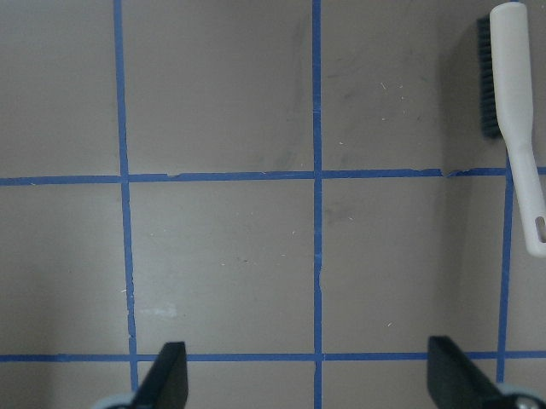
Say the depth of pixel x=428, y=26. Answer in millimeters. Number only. 468
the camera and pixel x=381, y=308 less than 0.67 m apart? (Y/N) Y
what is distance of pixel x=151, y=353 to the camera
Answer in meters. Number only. 0.521
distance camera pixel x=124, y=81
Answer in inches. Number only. 19.0
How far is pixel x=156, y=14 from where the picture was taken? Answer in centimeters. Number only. 47.4
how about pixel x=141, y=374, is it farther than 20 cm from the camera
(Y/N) Y
